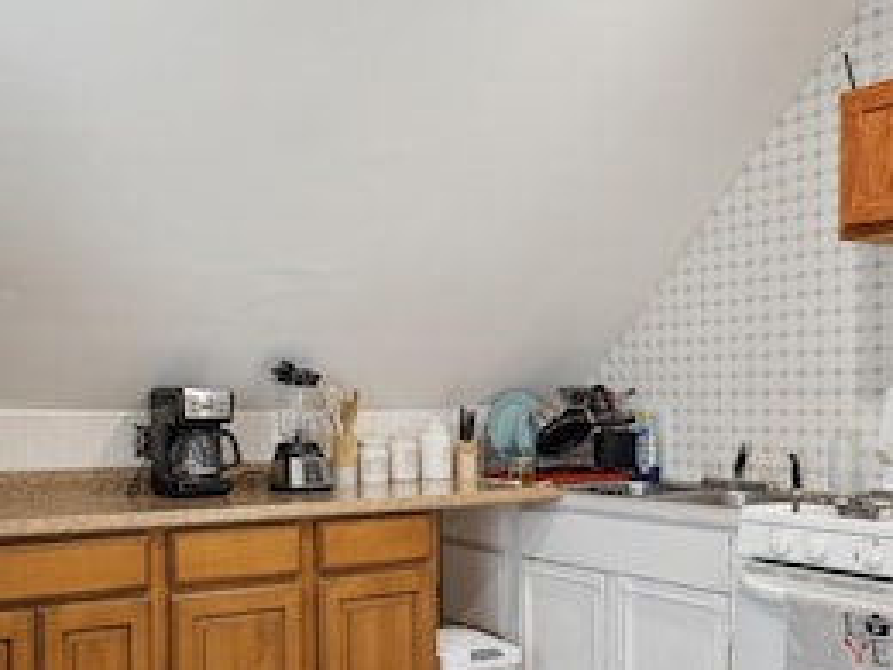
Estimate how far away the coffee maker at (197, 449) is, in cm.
312.1
